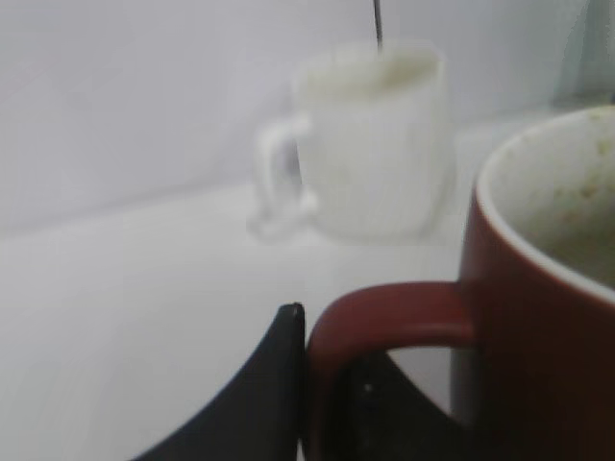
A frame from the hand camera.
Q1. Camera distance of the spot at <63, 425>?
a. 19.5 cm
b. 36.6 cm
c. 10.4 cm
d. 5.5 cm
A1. a. 19.5 cm

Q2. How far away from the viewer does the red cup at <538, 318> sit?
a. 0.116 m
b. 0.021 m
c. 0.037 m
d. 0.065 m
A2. d. 0.065 m

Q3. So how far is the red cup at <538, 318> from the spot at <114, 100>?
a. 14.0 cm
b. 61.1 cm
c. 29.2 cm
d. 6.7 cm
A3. c. 29.2 cm

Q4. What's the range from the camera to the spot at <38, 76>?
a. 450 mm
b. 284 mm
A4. b. 284 mm

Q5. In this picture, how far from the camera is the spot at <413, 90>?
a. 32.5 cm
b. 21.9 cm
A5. b. 21.9 cm

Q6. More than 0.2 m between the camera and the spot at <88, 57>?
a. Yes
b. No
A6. a. Yes

